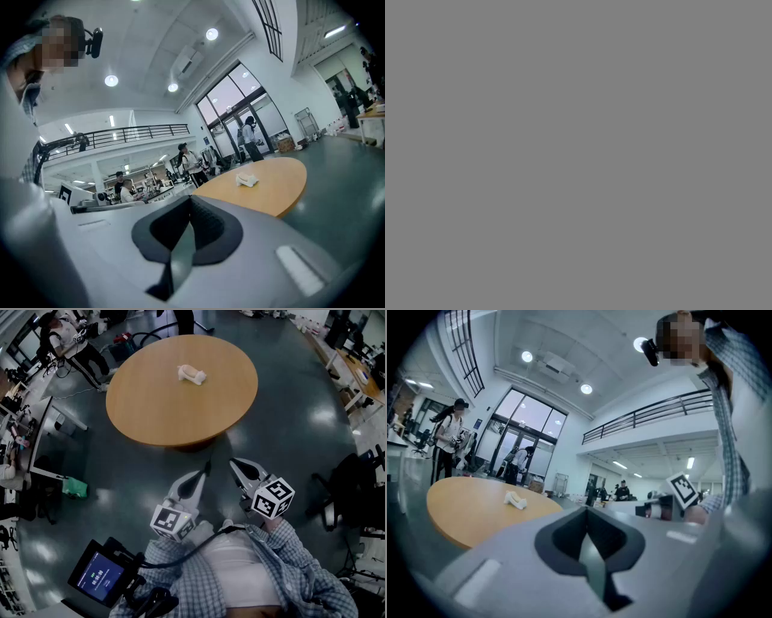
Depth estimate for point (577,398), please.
12.9 feet
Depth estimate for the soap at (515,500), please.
1.5 feet
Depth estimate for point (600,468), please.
17.1 feet
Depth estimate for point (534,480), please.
10.0 feet
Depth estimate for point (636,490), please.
16.2 feet
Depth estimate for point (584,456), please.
14.8 feet
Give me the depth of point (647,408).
6.5 feet
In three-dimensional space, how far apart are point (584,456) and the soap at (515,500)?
13.5 feet
